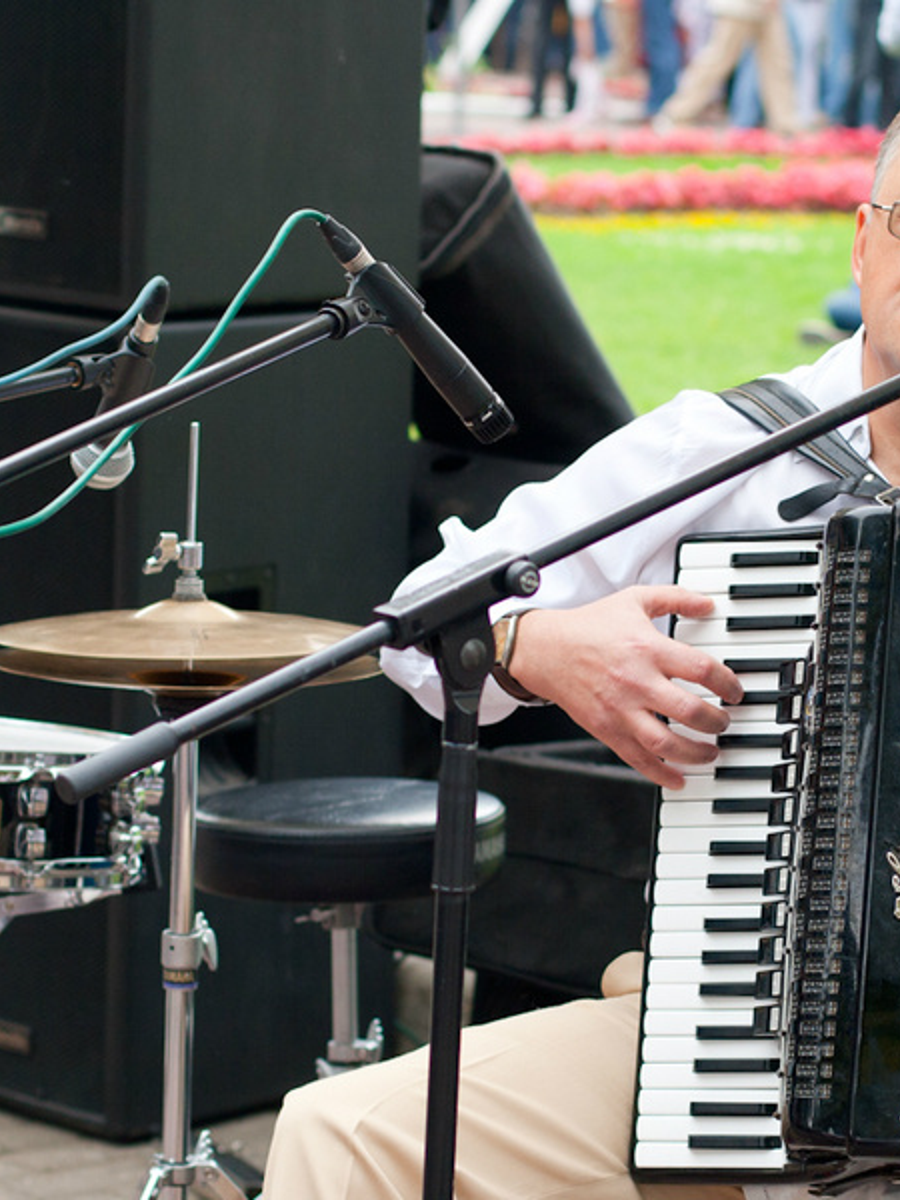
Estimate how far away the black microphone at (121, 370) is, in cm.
540.2
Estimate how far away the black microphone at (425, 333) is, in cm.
514.5
